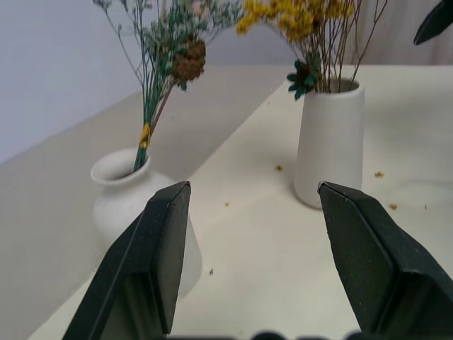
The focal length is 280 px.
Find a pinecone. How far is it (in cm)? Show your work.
Location: (189, 64)
Opposite edges: (175, 77), (205, 51)
Size in pixels = sqrt((205 - 175)^2 + (77 - 51)^2) = 40 px
Actual size: about 3.1 cm
Depth = focal length * actual size / size in pixels = 280 * 3.1 / 40 = 21.7 cm
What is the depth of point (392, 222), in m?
0.07
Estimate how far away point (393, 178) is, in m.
0.33
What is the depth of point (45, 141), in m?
0.55
